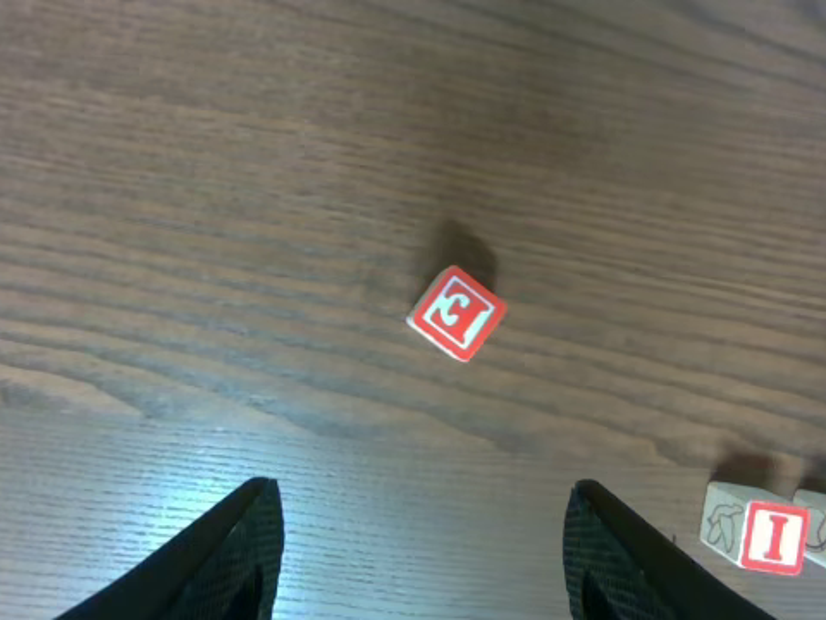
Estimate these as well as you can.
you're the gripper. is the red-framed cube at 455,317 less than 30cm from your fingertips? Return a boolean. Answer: true
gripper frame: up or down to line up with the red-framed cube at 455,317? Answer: down
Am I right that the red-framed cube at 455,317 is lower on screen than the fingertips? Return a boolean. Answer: false
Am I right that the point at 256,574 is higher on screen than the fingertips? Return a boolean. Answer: false
